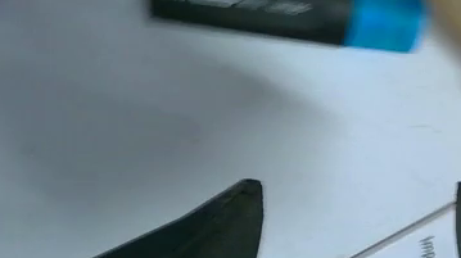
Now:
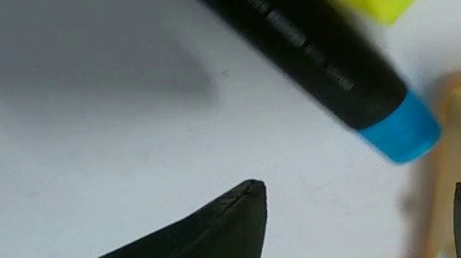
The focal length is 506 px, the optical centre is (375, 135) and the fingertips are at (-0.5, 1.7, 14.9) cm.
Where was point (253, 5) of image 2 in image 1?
out of view
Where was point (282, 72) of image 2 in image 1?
[252, 33]
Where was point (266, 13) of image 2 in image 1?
out of view
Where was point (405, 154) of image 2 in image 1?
[408, 38]
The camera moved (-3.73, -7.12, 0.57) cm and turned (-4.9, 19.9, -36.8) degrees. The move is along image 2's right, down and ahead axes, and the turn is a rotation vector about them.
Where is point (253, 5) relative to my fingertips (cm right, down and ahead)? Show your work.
Same point in image 1: out of view, so can't triangulate
Estimated depth ≈ 13.3 cm
Right of the camera = (x - centre x) × depth / focal length = (253 - 375) × 13.3 / 506 = -3.2 cm
Down from the camera = (y - centre y) × depth / focal length = (5 - 135) × 13.3 / 506 = -3.4 cm
From the fingertips = (right, down, depth) - fingertips = (-3.2, -3.4, 13.3) - (-0.5, 1.7, 14.9) = (-2.7, -5.1, -1.6) cm
Is that point where the fingertips would close? no
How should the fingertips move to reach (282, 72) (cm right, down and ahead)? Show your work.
Same point in image 1: (252, 33)
Lens distortion: small
Without the rotation = (252, 33) rotated by (4.9, -19.9, 36.8) degrees = (169, -150)
Disparity in y = -150 - 72 = -222 px
Pixels from centre = -150 - 135 = -285 px
Depth = (focal length × move down - pixels from centre × move ahead) / disparity = (506 × (-7.12) - (-285) × 0.57) / (-222) = (-3602.72 - (-162.45)) / (-222) = -3440.27 / (-222) = 15.5 cm
Right of the camera = (x - centre x) × depth / focal length = (282 - 375) × 15.5 / 506 = -2.8 cm
Down from the camera = (y - centre y) × depth / focal length = (72 - 135) × 15.5 / 506 = -1.9 cm
From the fingertips = (right, down, depth) - fingertips = (-2.8, -1.9, 15.5) - (-0.5, 1.7, 14.9) = (-2.3, -3.6, 0.6) cm
Is that point where the fingertips would close? no
